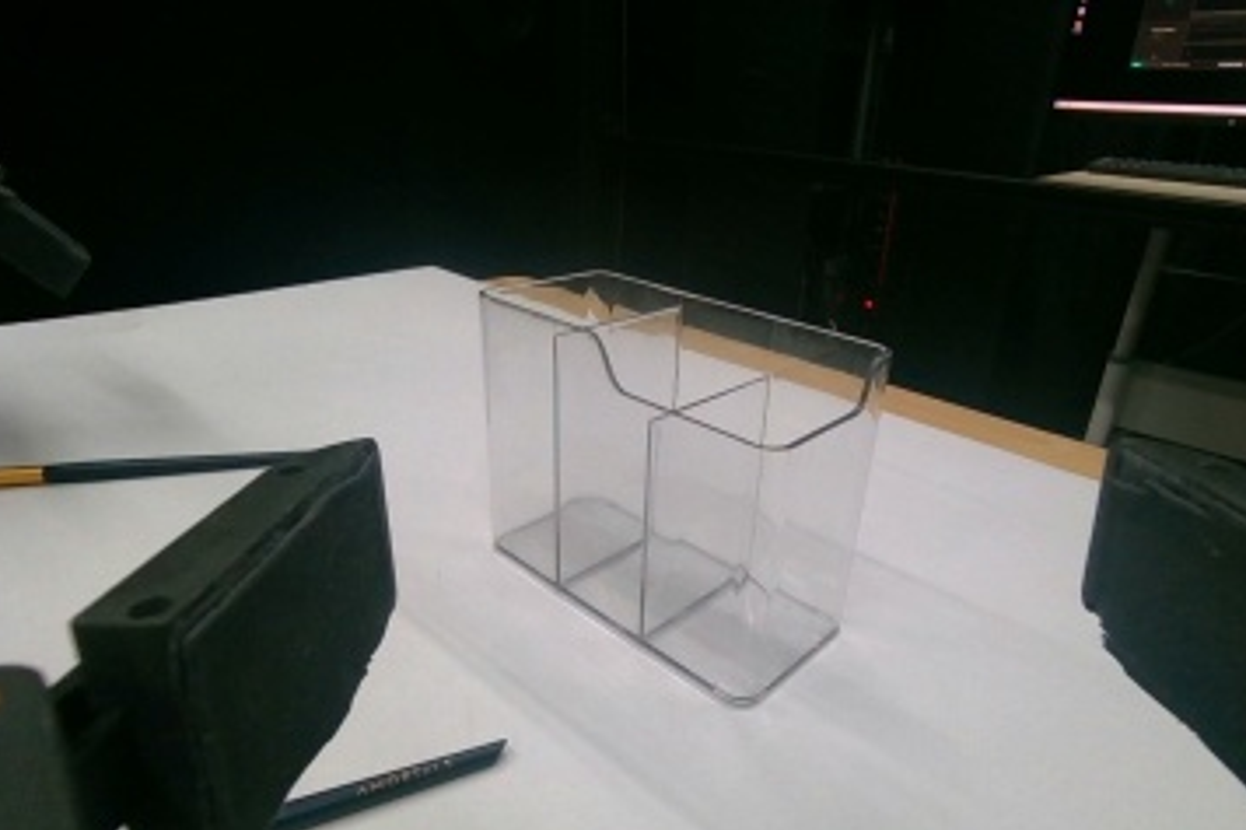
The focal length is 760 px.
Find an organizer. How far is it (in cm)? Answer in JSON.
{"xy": [635, 499], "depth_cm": 23.0}
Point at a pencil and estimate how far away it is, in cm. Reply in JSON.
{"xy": [372, 793], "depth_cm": 18.9}
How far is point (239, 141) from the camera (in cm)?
110.0
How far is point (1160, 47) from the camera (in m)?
1.34
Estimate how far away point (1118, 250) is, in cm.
179.9
